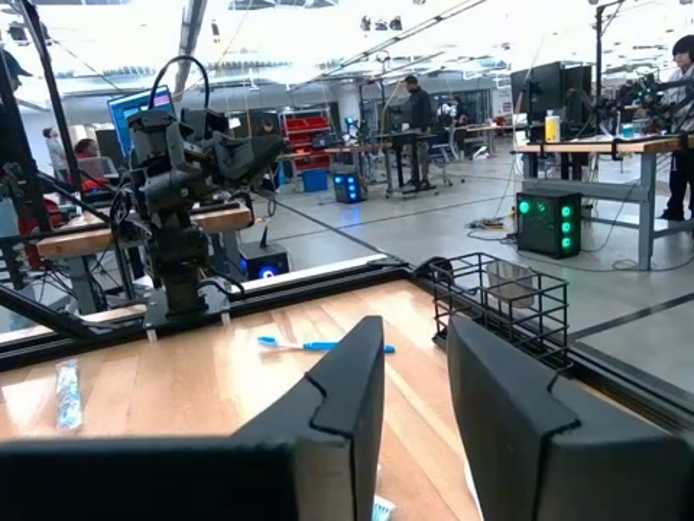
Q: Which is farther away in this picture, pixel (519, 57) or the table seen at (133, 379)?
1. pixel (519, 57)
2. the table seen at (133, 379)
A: 1
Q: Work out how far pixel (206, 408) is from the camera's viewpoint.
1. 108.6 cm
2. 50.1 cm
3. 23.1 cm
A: 2
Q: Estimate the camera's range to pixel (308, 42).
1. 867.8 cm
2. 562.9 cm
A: 2
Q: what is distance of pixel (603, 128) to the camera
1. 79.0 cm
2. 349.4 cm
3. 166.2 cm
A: 2
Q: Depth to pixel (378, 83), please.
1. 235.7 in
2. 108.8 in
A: 1
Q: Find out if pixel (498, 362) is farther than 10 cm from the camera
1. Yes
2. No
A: 2
